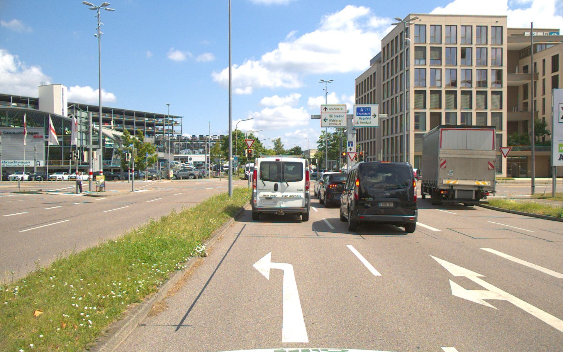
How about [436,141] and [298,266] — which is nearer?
[298,266]

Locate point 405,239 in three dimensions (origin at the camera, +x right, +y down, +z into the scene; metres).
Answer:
(2.87, 1.52, 11.35)

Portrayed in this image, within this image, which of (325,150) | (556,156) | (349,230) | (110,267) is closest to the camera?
(110,267)

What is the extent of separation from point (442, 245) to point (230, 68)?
49.7 feet

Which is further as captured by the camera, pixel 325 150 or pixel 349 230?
pixel 325 150

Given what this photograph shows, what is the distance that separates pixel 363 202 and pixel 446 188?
1140 cm

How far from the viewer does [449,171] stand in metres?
22.2

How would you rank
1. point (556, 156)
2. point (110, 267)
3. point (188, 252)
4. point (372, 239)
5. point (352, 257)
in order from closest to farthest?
point (110, 267)
point (188, 252)
point (352, 257)
point (372, 239)
point (556, 156)

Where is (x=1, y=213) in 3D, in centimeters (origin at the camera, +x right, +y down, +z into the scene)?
(-1205, 161, 2008)

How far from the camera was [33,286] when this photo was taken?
5460 mm

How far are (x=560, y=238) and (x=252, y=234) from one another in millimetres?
7824

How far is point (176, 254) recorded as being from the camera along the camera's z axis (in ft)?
23.6

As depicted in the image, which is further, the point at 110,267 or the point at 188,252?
the point at 188,252

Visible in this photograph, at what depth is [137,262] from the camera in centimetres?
683

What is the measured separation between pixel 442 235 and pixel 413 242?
1746 mm

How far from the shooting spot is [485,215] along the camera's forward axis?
18705 millimetres

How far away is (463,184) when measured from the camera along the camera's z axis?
22070 mm

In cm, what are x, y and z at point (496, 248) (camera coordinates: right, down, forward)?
(453, 154, 1019)

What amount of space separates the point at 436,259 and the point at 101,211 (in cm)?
1472

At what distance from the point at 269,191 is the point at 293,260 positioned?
6444 mm

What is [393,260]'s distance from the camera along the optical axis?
28.0 ft

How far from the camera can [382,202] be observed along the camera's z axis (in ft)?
40.4

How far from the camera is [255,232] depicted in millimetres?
12137
